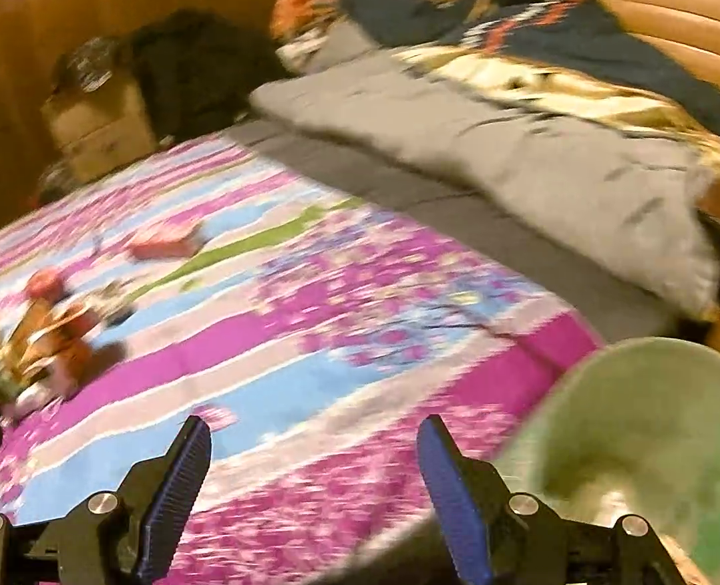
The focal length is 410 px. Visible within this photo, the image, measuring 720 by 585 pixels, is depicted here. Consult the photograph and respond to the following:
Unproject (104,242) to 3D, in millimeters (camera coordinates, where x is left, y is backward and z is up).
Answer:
(519, -723, 110)

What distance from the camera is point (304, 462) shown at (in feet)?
0.951

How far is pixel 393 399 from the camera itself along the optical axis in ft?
1.082

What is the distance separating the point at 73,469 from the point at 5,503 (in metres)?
0.093

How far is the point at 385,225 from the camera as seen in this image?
1.888ft

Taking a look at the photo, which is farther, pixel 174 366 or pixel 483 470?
pixel 174 366

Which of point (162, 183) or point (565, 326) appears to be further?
point (162, 183)

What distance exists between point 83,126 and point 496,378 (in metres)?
1.882

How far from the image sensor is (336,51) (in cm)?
136.4

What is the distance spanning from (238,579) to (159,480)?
0.203 m

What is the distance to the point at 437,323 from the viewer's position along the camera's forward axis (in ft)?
1.301

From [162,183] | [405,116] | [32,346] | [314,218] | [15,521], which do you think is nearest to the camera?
[15,521]

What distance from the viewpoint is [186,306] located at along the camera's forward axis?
483 millimetres

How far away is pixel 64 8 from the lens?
4.341ft

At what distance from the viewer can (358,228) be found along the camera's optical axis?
23.00 inches

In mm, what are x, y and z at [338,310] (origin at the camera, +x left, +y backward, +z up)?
(23, -436, -19)

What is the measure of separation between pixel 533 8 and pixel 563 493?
3.583ft

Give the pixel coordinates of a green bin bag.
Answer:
[660, 450]
